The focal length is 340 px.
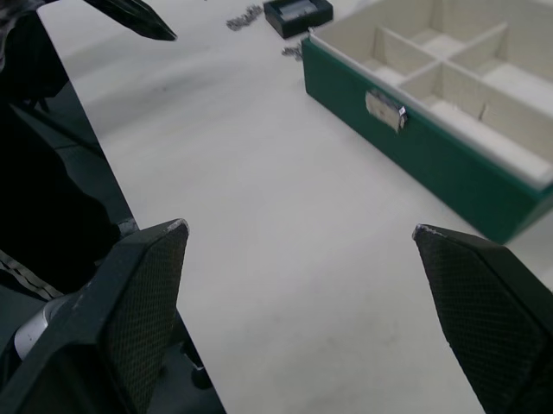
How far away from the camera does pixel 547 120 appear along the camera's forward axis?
0.23m

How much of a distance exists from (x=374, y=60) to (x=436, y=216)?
0.609 ft

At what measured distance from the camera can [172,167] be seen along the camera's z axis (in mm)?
300

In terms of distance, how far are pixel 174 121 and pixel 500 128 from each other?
28.7 cm

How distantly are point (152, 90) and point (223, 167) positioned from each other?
158mm

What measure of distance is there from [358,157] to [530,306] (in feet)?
0.72

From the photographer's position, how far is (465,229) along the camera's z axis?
0.22 metres

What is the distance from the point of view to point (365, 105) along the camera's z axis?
10.17 inches

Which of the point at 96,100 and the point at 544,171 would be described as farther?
the point at 96,100

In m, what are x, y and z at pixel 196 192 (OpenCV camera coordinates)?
(-0.065, -0.011, 0.279)

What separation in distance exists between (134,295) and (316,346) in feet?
0.50

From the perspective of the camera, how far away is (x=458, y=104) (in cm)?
28.0

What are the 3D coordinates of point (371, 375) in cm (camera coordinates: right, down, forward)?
(5.2, 9.2, 18.1)

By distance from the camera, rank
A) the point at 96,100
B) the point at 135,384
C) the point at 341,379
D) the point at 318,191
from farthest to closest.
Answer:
the point at 96,100
the point at 318,191
the point at 341,379
the point at 135,384

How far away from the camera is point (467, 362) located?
0.08 meters

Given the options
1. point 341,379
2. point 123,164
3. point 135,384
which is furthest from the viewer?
point 123,164

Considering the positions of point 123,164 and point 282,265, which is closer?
point 282,265

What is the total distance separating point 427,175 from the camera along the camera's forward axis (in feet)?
0.78

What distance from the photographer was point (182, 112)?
343 millimetres

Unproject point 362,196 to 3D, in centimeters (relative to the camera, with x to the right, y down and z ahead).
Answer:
(6.4, -0.7, 25.2)

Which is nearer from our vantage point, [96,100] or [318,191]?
[318,191]

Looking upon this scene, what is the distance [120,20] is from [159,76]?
0.07 meters

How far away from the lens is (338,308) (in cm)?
20.6
